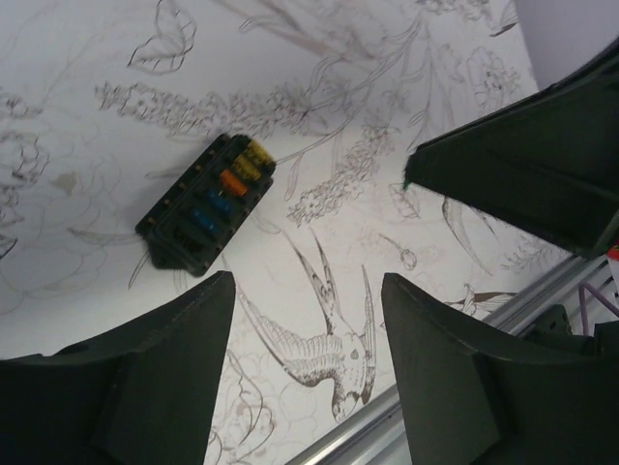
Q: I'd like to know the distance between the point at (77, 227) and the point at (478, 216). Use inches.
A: 16 in
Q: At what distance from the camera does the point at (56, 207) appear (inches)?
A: Looks like 9 in.
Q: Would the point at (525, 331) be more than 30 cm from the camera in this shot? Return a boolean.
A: true
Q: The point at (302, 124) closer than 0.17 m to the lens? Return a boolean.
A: false
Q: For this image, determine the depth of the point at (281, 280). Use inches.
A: Estimated at 11 in.
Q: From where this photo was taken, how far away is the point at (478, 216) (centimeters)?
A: Around 45 cm.
